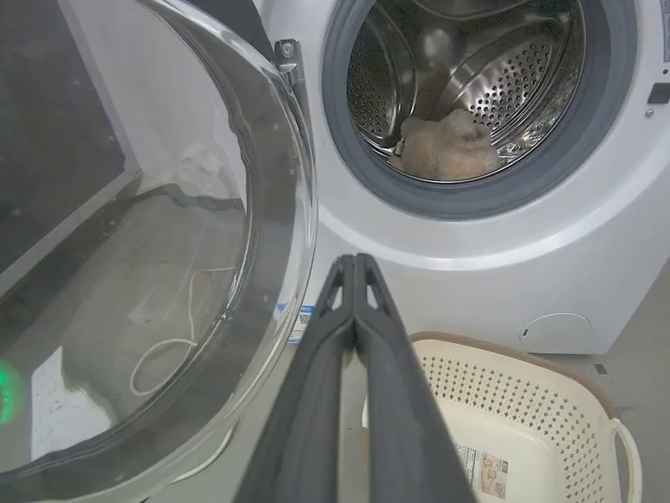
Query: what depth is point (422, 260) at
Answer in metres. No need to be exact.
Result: roughly 0.52 m
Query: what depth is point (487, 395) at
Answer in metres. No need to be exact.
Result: roughly 0.54 m
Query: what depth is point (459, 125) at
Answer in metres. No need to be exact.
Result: roughly 0.54 m
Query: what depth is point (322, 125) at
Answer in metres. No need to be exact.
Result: roughly 0.42 m
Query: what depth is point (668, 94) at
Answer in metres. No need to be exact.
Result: roughly 0.33 m
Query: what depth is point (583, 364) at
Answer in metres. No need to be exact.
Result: roughly 0.61 m
